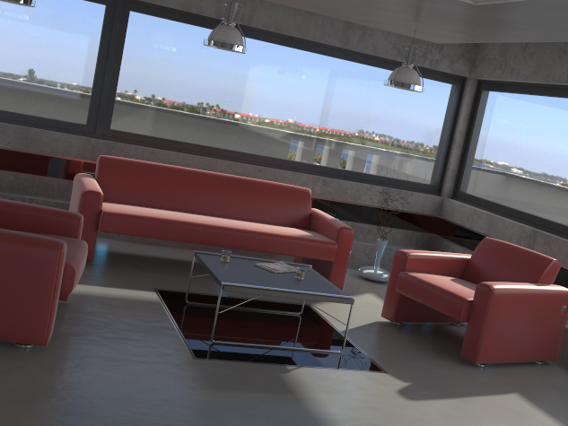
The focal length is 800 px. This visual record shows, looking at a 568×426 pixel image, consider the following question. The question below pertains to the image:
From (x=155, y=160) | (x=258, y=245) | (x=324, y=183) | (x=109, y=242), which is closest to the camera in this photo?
(x=258, y=245)

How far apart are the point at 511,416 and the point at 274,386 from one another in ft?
5.27

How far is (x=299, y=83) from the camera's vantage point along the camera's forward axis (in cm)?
911

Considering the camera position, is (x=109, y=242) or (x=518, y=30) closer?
(x=518, y=30)

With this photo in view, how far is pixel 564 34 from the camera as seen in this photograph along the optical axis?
5948mm

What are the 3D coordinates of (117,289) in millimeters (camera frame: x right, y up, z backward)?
(-1340, -613, -6439)

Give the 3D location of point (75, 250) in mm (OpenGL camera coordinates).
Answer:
(-1357, -246, -5231)

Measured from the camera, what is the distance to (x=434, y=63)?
371 inches

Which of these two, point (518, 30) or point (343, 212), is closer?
point (518, 30)

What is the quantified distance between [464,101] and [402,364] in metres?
4.68

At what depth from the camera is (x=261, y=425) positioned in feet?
14.2

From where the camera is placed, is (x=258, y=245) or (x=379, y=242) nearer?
(x=258, y=245)

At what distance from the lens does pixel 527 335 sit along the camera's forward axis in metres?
6.38

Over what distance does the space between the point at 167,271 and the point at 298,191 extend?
69.5 inches

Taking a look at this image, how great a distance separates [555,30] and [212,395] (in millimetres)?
3623

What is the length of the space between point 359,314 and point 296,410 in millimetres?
2609

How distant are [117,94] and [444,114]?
13.0ft

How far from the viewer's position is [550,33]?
6047 mm

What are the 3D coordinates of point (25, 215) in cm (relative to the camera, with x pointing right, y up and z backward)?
(-179, -2, -557)

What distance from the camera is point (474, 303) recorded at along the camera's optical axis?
6.18 metres

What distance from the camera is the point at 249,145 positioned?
9068 mm

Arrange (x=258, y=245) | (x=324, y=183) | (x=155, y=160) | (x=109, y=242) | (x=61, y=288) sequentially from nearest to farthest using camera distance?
(x=61, y=288) < (x=258, y=245) < (x=109, y=242) < (x=155, y=160) < (x=324, y=183)

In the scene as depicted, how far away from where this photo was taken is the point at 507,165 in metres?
8.96
